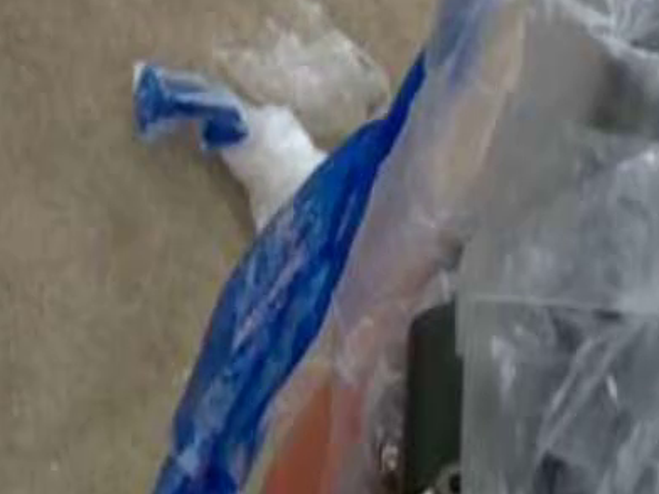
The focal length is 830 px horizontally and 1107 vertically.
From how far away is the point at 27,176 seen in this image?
1.838ft

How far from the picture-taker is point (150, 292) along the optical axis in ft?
1.777

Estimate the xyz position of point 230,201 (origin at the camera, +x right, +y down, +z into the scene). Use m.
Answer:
(-0.068, -0.024, 0.602)

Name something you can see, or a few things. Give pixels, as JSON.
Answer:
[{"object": "bunched clear bag liner", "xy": [658, 112]}]

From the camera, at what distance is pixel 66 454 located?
46.8cm

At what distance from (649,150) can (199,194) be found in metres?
0.524

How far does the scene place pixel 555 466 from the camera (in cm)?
9.0

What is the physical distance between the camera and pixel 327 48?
25.29 inches

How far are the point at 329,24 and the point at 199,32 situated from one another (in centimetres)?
12.5

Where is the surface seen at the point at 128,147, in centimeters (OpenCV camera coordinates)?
(-13.6, -5.1, 60.0)

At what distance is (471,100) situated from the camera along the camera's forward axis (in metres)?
0.110

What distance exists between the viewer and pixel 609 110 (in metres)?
0.091

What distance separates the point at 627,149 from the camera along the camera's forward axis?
90 mm
